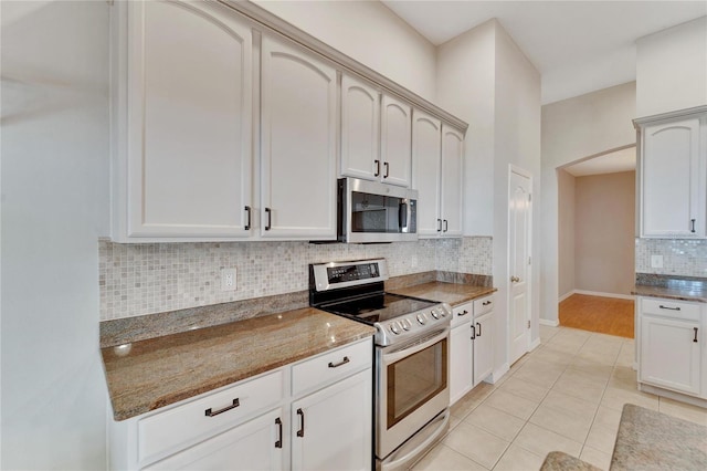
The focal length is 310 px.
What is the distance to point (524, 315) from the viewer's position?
11.9ft

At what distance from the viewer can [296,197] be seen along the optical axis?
1716 millimetres

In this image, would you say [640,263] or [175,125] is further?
[640,263]

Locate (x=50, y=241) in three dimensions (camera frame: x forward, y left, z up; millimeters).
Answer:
(1264, 1243, -25)

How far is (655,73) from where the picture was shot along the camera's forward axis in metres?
3.07

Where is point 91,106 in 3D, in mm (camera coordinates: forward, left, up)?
(1343, 1143, 561)

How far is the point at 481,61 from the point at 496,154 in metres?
0.94

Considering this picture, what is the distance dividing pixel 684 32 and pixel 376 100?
321 centimetres

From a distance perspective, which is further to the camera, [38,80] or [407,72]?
[407,72]

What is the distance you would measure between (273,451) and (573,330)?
4.87m

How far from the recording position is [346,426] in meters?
1.55

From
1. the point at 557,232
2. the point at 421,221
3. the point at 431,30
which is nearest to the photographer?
the point at 421,221

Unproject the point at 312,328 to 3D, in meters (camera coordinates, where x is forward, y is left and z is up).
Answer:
(1.67, 0.22, -0.50)

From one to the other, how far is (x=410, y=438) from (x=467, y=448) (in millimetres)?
493

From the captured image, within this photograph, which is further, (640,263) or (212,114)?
(640,263)

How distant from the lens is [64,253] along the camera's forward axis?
129cm

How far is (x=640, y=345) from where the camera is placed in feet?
9.21

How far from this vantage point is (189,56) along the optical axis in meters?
1.33

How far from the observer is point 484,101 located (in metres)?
3.01

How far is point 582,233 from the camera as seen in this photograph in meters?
7.23

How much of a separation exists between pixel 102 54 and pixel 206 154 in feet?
2.10

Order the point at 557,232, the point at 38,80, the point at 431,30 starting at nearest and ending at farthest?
the point at 38,80
the point at 431,30
the point at 557,232

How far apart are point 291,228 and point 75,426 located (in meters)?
1.25
